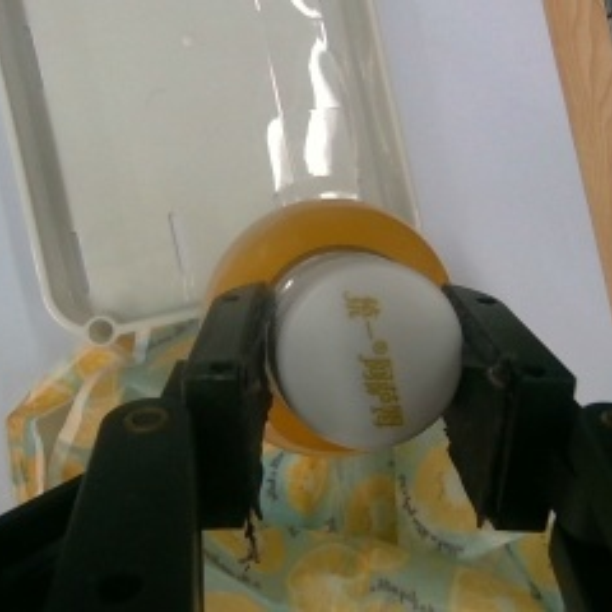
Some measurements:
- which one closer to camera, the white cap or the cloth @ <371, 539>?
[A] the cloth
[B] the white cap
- B
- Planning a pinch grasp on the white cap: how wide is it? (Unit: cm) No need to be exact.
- 3 centimetres.
